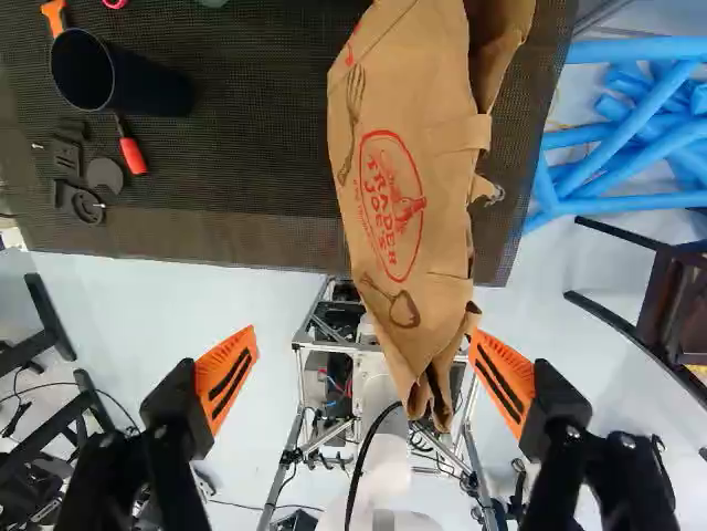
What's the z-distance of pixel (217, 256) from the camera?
565 mm
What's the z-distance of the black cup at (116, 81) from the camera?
297 mm
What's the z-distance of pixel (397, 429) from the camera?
598 mm
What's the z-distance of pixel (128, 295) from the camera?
1424 mm
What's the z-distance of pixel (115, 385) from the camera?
1713 mm
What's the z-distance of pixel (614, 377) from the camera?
1397 mm
